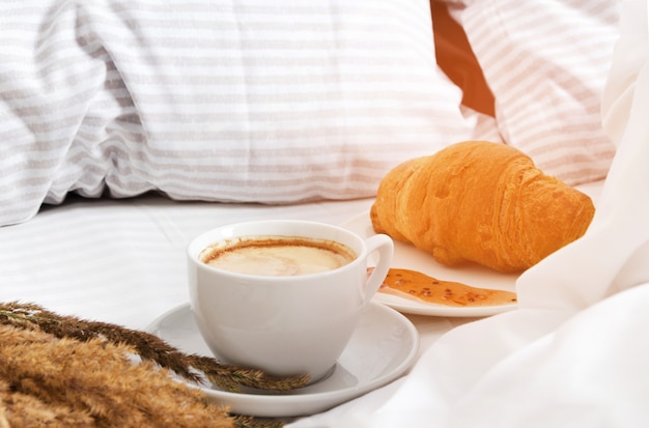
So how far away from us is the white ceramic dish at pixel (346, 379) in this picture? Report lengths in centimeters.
approx. 67.9 centimeters
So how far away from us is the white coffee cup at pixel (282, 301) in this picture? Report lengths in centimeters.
approx. 64.4 centimeters
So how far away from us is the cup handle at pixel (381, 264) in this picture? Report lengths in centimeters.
approx. 70.8 centimeters
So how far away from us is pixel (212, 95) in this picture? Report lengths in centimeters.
approx. 96.7 centimeters
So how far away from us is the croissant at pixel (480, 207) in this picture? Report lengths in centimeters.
approx. 84.2 centimeters
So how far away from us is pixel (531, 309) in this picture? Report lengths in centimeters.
approx. 67.1 centimeters
